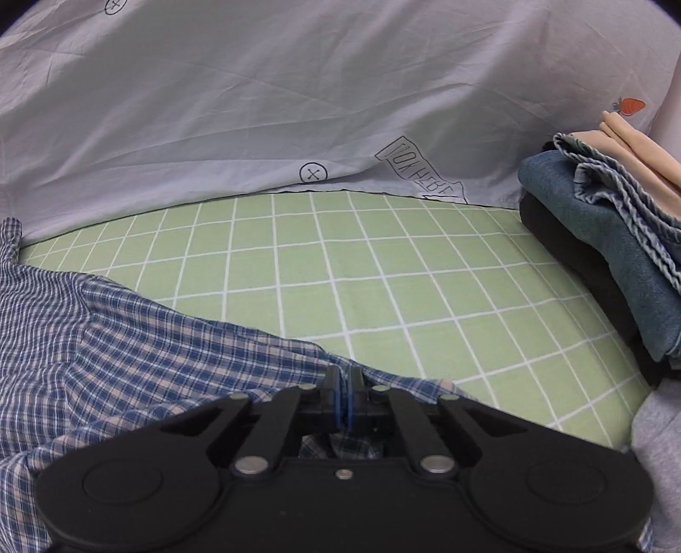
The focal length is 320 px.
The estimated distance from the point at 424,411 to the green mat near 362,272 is 16.1 cm.
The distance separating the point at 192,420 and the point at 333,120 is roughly 29.5 cm.
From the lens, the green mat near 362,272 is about 23.4 cm away.
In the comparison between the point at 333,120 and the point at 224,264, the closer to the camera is the point at 224,264.
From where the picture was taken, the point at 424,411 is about 8.2 cm away.
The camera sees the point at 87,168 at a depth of 24.8 cm.
